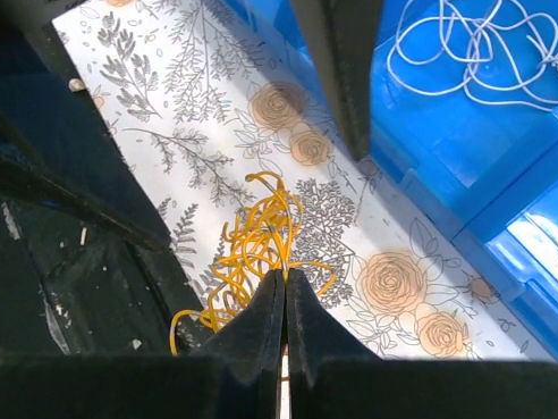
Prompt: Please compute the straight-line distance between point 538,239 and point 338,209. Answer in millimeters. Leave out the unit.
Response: 123

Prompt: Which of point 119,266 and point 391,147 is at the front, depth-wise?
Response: point 391,147

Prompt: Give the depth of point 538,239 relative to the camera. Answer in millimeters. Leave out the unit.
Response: 266

